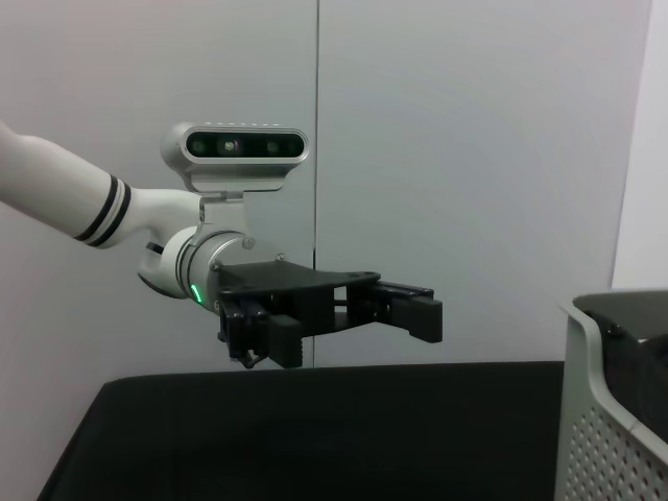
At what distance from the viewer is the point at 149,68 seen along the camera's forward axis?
68.6 centimetres

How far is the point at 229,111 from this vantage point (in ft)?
2.338

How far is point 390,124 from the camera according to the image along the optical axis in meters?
0.753

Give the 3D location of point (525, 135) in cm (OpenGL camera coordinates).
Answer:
(23.0, 14.6, -79.0)

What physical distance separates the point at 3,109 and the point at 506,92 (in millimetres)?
566

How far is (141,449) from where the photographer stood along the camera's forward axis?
631 millimetres

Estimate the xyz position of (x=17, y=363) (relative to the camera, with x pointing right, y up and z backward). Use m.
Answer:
(-0.374, -0.129, -0.738)

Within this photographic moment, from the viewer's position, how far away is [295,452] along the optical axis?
0.621 metres

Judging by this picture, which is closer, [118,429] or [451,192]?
[118,429]

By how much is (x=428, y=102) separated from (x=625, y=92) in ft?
0.850

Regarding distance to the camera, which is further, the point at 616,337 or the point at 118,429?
the point at 118,429

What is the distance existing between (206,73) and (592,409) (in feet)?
1.708

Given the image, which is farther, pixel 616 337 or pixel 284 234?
pixel 284 234

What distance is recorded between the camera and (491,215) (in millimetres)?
807

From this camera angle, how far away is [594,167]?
0.820 m

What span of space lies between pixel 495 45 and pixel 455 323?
0.350 meters

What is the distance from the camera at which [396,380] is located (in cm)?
78.3
